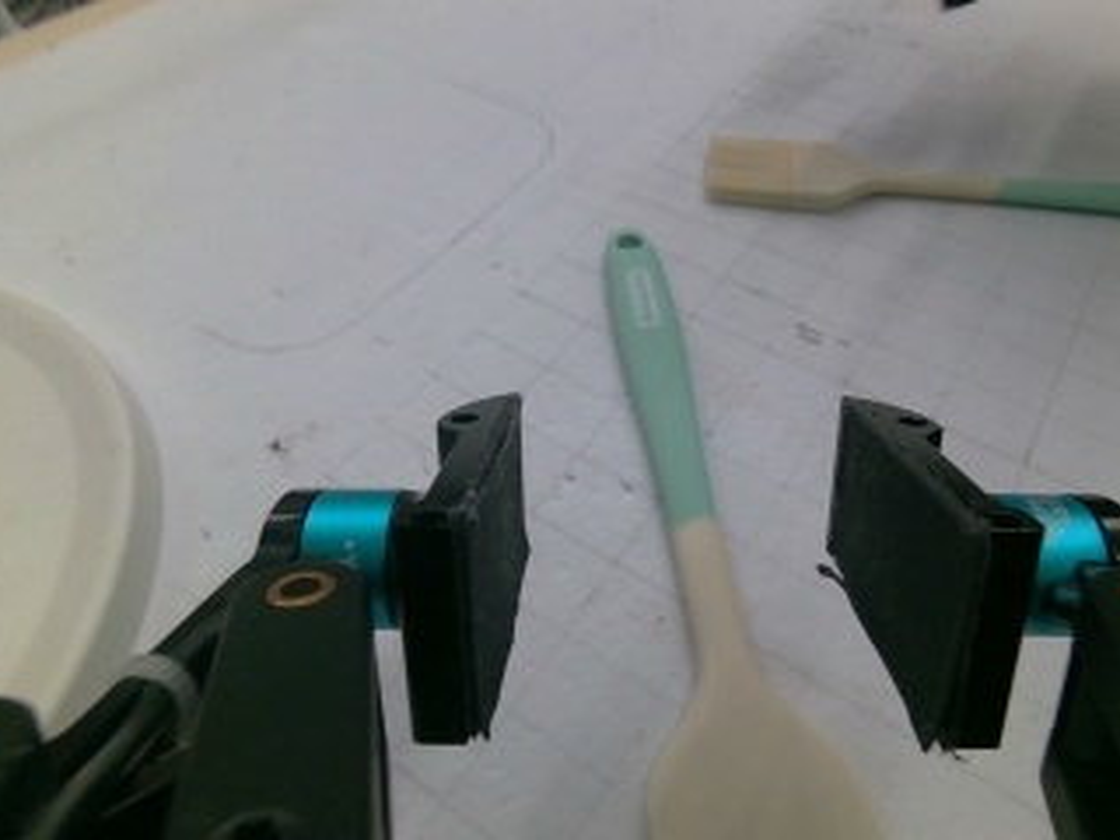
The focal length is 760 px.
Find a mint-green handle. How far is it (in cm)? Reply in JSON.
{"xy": [638, 295], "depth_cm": 21.9}
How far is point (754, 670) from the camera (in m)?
0.156
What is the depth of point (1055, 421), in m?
0.196
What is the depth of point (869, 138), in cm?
27.7
